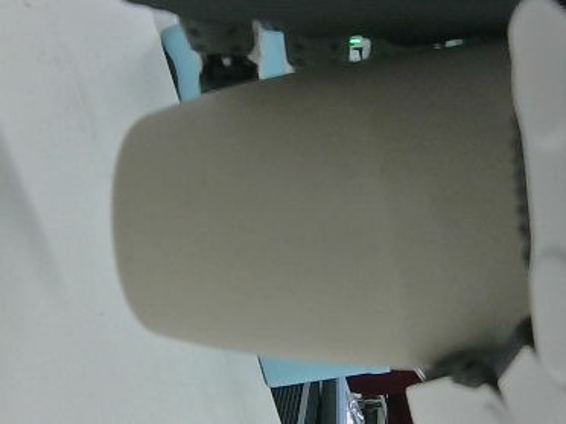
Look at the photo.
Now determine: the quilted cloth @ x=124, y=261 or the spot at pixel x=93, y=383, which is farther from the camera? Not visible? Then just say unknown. unknown
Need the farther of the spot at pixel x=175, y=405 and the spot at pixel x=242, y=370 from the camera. The spot at pixel x=242, y=370 is the more distant one.
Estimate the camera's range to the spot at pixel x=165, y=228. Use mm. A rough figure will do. Maybe 131 mm.
